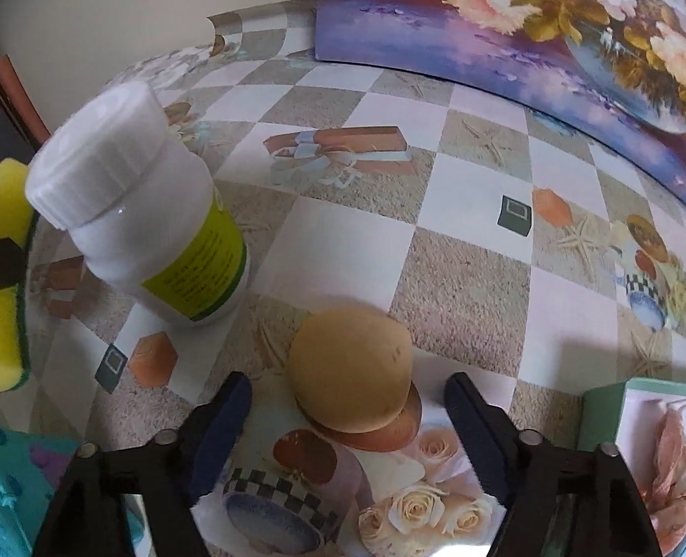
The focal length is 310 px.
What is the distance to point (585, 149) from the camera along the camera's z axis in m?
0.181

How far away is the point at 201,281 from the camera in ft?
0.339

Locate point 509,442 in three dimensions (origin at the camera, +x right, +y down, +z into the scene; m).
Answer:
(0.046, 0.045, 0.066)

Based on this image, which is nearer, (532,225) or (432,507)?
(432,507)

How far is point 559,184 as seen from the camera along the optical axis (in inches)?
6.37

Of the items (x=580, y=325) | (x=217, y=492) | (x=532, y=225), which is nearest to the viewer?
(x=217, y=492)

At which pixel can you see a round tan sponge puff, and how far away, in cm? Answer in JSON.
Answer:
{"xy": [352, 370], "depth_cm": 10.4}

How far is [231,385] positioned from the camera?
3.85 inches

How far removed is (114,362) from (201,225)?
0.350 ft

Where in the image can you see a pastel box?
(661,464)

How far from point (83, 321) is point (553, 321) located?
0.268m

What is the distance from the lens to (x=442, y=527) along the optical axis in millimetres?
88

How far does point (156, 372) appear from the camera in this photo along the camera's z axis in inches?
4.91

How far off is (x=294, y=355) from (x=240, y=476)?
6.0 centimetres

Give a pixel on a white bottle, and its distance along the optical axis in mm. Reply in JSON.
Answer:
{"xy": [142, 211], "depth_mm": 70}

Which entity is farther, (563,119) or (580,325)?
(563,119)

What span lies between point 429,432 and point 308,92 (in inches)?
9.95

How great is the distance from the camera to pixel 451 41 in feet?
0.628

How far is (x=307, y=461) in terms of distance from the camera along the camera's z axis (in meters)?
0.106

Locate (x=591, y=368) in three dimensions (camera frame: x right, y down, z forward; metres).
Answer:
(0.126, 0.043, 0.110)
